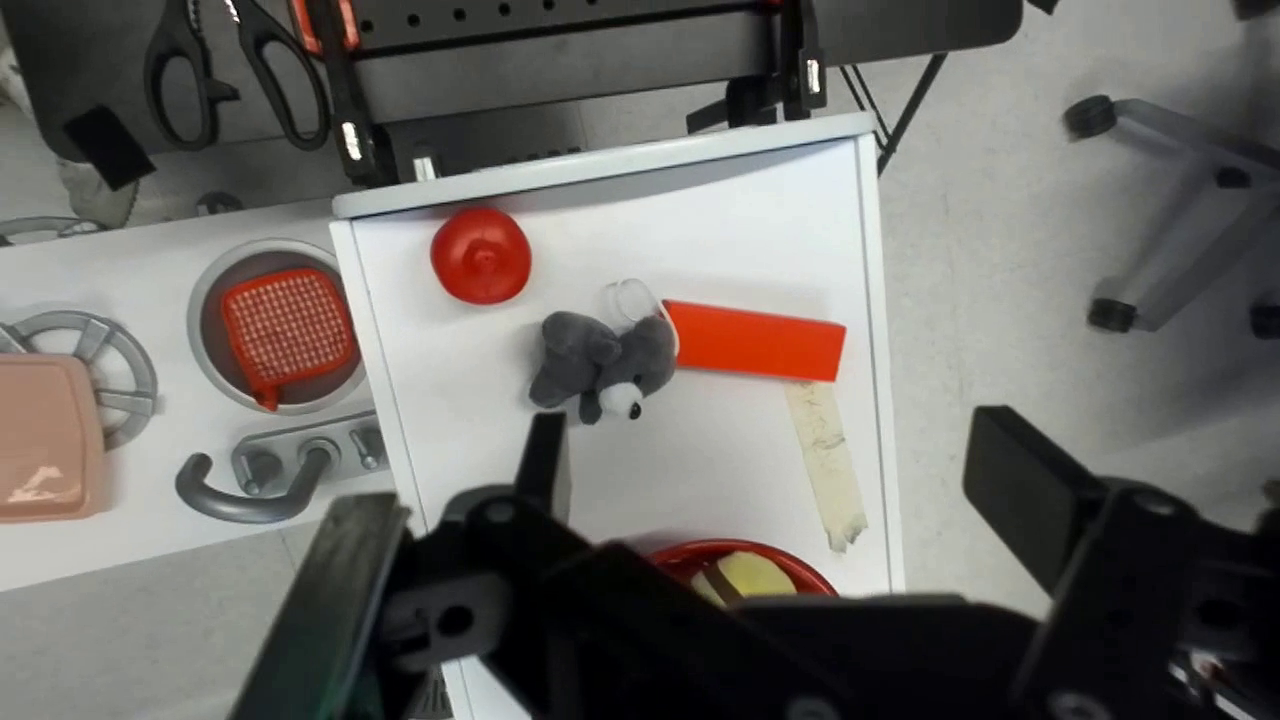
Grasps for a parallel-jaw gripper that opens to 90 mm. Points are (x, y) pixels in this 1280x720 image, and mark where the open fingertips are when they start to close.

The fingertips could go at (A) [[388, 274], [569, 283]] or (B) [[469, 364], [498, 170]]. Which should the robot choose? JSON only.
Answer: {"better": "A", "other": "blocked"}

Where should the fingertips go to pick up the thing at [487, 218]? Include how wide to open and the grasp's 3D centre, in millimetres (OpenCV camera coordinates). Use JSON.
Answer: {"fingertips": [[378, 259], [580, 259]], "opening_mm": 84, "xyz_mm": [-67, -43, 314]}

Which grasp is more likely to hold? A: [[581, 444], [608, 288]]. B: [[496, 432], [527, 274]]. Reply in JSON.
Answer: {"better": "A", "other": "slips"}

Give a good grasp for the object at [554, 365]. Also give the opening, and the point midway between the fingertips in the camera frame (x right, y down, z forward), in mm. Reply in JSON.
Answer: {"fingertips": [[502, 370], [696, 360]], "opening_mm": 90, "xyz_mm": [-17, 3, 337]}

